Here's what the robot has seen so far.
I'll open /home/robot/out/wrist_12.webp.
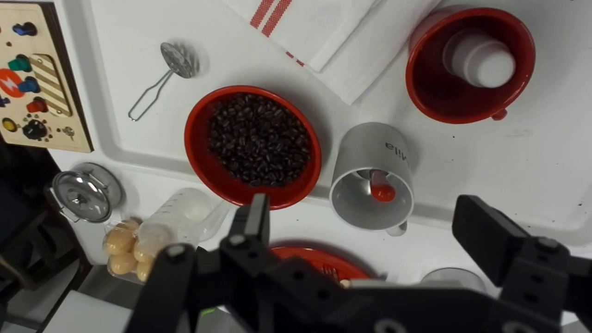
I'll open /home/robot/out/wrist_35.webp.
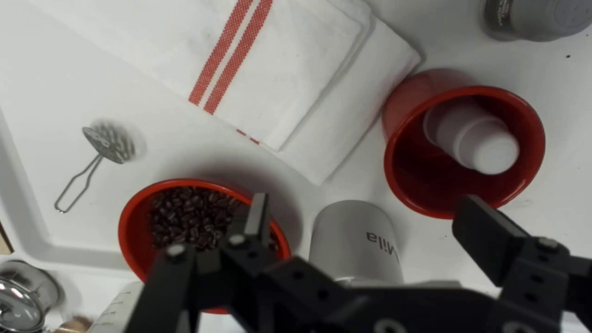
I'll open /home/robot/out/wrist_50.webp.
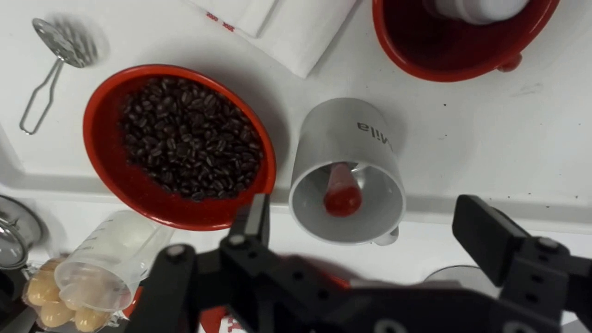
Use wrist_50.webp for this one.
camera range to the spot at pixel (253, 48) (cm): 28.0
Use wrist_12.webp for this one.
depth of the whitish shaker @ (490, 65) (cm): 26.9
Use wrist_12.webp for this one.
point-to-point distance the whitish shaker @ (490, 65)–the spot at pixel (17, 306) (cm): 174.6
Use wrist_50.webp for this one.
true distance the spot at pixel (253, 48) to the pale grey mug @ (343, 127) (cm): 10.1
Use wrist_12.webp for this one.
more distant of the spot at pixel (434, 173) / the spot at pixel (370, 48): spot at pixel (434, 173)
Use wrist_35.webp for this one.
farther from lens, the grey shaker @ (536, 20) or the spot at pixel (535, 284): grey shaker @ (536, 20)
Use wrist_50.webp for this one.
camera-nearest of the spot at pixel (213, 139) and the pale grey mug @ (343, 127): pale grey mug @ (343, 127)
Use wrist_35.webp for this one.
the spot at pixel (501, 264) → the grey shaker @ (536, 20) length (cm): 14.2
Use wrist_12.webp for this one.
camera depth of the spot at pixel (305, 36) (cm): 35.2
